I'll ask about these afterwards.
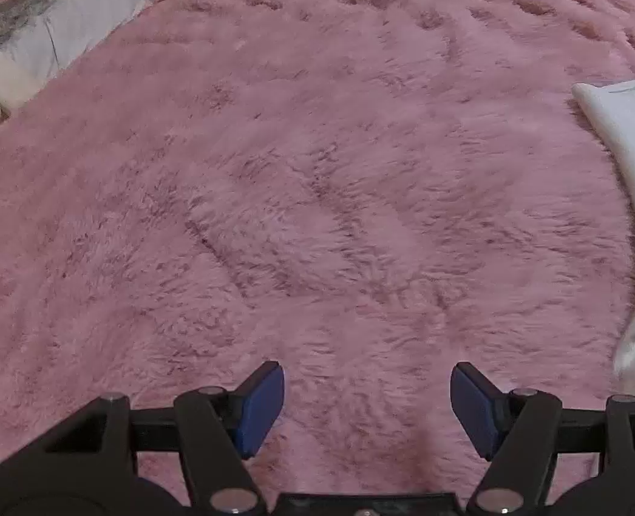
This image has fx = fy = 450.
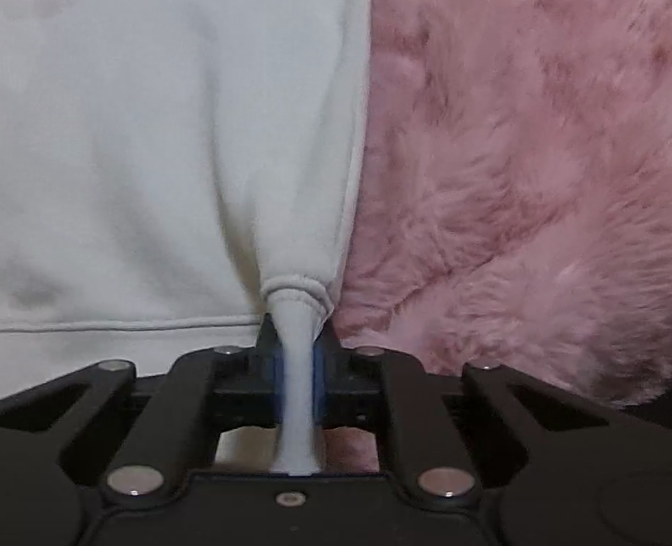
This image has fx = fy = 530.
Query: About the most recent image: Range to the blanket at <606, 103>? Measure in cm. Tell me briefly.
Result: Roughly 21.6 centimeters.
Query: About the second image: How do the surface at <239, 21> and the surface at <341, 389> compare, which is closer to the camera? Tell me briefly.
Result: The surface at <341, 389>, by the look of it.
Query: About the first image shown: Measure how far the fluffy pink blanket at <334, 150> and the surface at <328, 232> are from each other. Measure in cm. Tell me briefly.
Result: Just about 8.2 centimeters.
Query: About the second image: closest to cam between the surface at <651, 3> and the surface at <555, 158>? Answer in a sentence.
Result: The surface at <555, 158> sits closer.
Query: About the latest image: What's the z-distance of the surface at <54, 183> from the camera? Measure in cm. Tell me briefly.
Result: Around 22.3 centimeters.
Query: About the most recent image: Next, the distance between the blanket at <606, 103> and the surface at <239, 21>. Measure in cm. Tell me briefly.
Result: 20.1 centimeters or so.
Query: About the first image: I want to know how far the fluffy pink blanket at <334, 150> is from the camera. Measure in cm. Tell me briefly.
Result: Estimated at 33.5 centimeters.
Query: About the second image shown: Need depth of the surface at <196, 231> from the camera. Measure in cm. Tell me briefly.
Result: Estimated at 20.0 centimeters.
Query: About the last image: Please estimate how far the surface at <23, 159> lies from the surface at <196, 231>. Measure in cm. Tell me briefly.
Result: Straight line: 11.6 centimeters.
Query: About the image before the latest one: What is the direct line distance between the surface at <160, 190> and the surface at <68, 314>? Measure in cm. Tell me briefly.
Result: Just about 13.0 centimeters.
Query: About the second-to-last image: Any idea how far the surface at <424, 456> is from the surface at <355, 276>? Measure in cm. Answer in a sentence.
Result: I'd say 11.1 centimeters.
